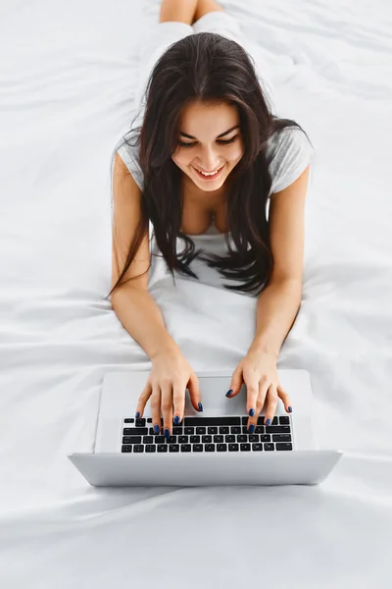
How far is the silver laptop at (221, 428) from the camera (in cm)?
92.2
